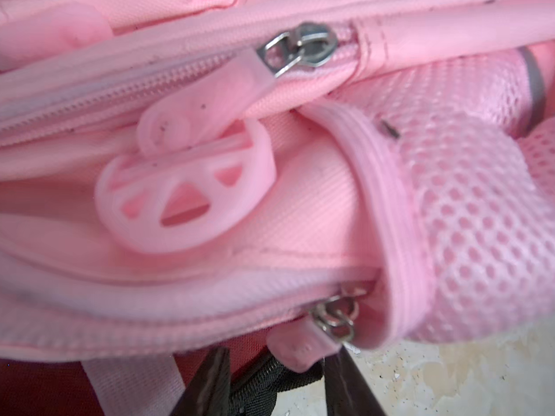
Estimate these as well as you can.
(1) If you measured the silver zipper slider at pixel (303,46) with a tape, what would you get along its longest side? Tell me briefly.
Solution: Estimated 1.8 cm.
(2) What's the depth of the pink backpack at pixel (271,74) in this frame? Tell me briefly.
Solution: Roughly 7.0 cm from the viewpoint.
